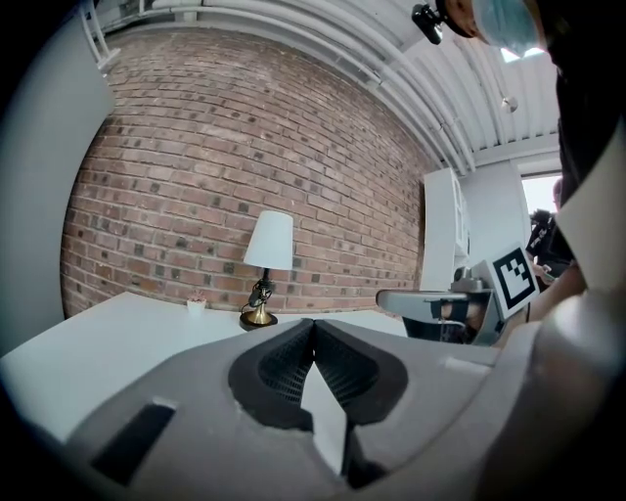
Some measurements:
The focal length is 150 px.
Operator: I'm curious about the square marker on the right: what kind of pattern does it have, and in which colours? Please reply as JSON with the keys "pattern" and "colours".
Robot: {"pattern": "blocky squares, like a printed tag", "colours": ["black", "white"]}
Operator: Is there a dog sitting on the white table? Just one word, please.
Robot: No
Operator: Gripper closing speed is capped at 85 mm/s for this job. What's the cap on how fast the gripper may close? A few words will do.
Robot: 85 mm/s
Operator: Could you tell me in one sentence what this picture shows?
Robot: A fisheye view over a gripper's dark fingers shows a table lamp on a white surface in front of a brick wall, with people off to the right.
Operator: The point at column 356, row 311 vs the lamp @ column 266, row 256: how much deeper into the scene is the first? (Unit: centimetres) Roughly is fine. Leave out the unit.
Robot: 37
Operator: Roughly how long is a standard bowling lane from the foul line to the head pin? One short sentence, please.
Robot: It is 60 feet, or about 18.3 metres, long.
